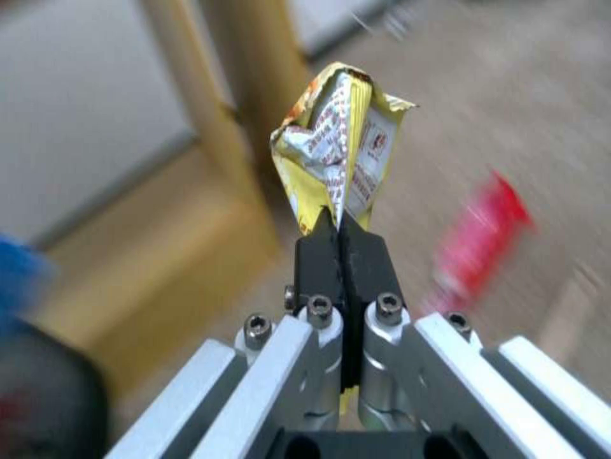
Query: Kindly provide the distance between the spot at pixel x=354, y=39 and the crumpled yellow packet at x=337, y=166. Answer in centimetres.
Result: 61.3
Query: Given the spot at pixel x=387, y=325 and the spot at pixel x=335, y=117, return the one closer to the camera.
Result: spot at pixel x=387, y=325
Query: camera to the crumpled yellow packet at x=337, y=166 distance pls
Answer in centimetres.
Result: 13.1
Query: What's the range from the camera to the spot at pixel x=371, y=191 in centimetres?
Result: 14.9
